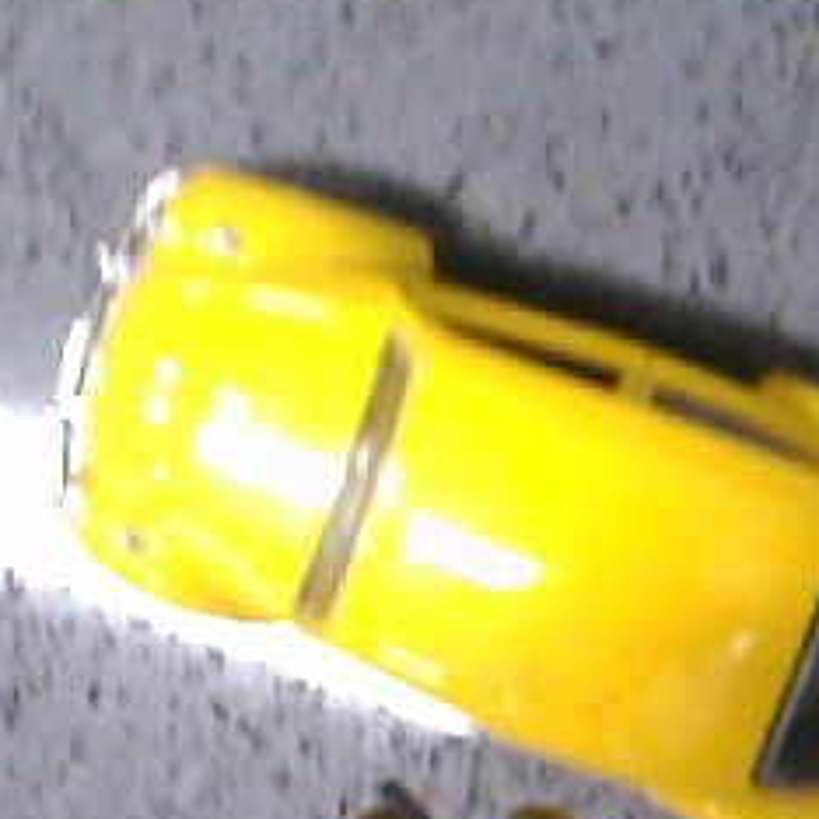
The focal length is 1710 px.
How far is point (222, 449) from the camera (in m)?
0.17
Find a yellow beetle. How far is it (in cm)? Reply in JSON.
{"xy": [764, 603], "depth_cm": 15.9}
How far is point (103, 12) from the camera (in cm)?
19.8
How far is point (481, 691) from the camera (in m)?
0.16
